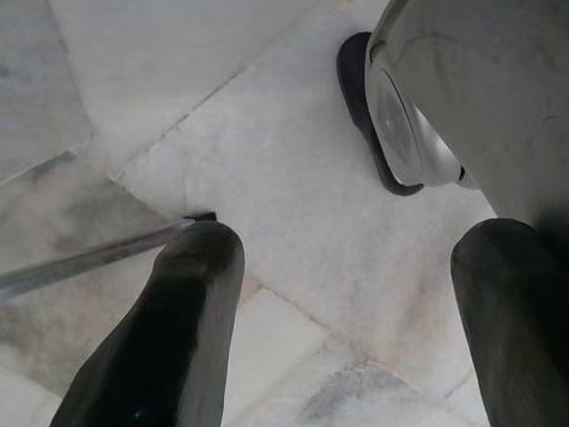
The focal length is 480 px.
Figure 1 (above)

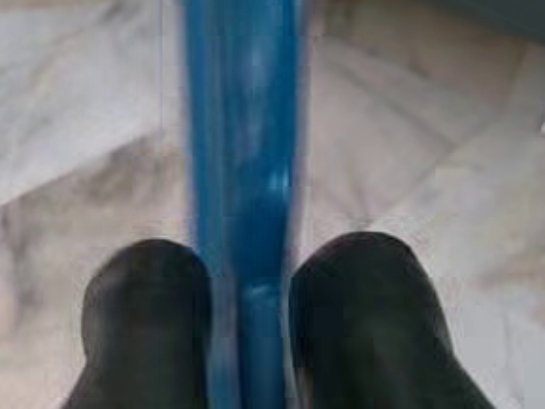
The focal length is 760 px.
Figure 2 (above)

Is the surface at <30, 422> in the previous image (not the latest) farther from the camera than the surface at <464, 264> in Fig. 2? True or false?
false

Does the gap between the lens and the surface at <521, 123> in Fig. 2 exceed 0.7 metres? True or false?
true

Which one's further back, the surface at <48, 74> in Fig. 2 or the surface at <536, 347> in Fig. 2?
the surface at <48, 74> in Fig. 2

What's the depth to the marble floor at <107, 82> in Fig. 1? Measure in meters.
0.546 metres

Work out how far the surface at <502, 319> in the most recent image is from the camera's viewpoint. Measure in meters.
0.857 metres

